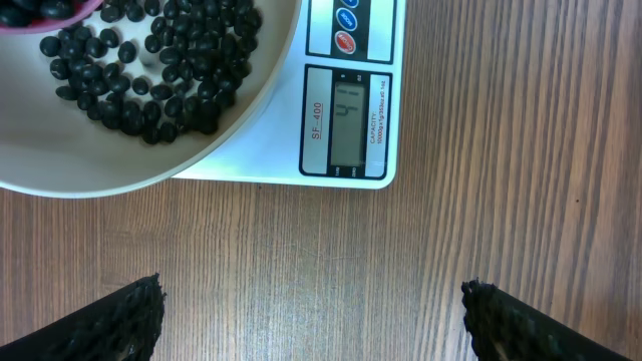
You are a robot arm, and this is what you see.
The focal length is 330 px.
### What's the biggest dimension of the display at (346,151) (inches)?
2.0 inches, roughly.

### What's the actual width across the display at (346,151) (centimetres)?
The display at (346,151): about 1.8 centimetres.

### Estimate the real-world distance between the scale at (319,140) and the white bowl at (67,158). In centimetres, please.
Best guess: 12.8 centimetres.

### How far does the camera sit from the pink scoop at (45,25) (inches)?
Looks like 6.6 inches.

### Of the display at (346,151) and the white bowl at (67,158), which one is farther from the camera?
Farther: the display

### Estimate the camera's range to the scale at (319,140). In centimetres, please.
It's about 20.0 centimetres away.

